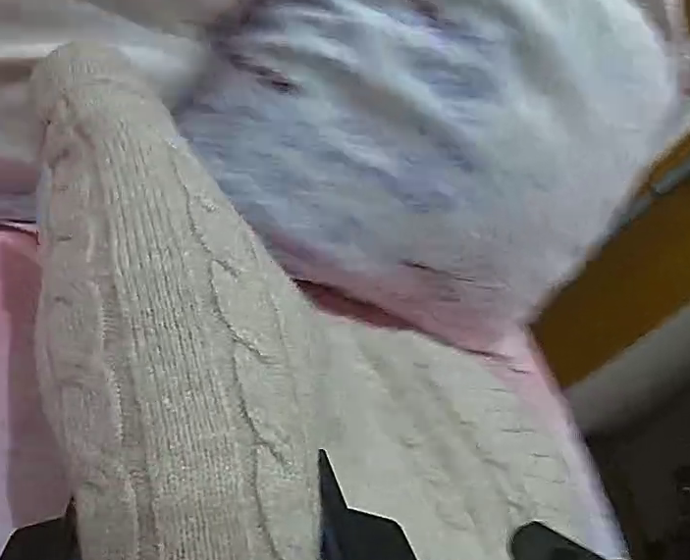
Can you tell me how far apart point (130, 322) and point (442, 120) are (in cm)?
25.0

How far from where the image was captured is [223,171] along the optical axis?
0.275 meters

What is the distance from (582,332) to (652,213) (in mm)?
399

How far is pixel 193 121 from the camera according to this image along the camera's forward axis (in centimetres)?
27.0

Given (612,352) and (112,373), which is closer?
(112,373)

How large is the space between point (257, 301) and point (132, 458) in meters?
0.036

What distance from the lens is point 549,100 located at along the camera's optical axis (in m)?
0.339

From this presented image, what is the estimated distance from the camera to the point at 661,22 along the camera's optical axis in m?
0.393

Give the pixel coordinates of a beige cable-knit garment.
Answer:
(180, 387)

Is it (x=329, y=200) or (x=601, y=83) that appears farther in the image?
(x=601, y=83)

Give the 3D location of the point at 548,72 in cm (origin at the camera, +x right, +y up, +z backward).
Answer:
(12.3, 12.0, -32.8)

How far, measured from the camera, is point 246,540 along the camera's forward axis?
74 mm

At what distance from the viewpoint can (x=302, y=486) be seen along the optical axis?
0.278 ft

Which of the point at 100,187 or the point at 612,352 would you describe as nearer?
the point at 100,187

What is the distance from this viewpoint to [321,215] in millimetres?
306

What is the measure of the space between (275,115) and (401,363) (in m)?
0.192

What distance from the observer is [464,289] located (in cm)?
40.8

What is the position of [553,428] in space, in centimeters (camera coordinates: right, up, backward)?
(22.9, -15.2, -61.1)
